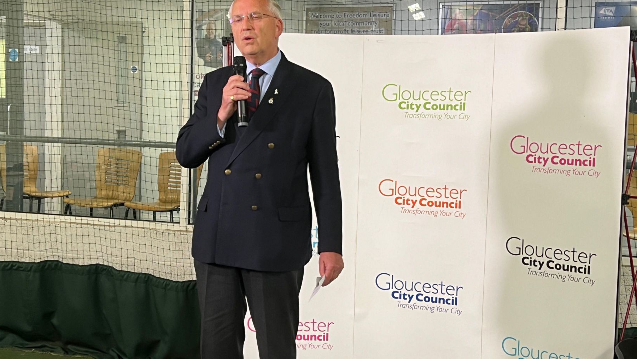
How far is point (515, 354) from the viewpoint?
3102 mm

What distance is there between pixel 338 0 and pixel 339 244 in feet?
9.78

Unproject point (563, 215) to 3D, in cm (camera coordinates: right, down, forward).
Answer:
(107, 16, 299)

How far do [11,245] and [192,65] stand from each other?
6.17 ft

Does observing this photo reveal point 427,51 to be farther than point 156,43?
No

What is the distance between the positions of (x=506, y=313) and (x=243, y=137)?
1.64 meters

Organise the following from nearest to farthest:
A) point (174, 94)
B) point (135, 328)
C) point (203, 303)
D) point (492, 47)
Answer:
point (203, 303) < point (492, 47) < point (135, 328) < point (174, 94)

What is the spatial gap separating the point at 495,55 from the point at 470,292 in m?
1.09

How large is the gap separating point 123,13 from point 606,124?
12.6 feet

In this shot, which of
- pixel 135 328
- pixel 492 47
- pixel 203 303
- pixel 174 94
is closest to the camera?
pixel 203 303

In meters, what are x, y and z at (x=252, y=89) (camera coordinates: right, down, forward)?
(-0.21, -0.29, 2.20)

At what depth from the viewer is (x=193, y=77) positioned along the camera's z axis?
4643mm

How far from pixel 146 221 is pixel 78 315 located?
796 mm

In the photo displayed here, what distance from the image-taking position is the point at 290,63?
2.28 metres

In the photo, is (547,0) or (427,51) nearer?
(427,51)

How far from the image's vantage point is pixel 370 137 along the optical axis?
3272 millimetres

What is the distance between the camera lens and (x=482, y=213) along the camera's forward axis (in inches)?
124

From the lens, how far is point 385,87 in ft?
10.6

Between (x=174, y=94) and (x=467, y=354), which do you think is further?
(x=174, y=94)

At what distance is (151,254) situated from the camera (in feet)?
15.0

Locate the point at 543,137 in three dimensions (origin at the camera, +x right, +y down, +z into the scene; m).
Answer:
(0.99, -0.18, 3.01)

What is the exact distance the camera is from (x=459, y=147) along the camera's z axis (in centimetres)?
315

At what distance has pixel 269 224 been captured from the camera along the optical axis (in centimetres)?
214
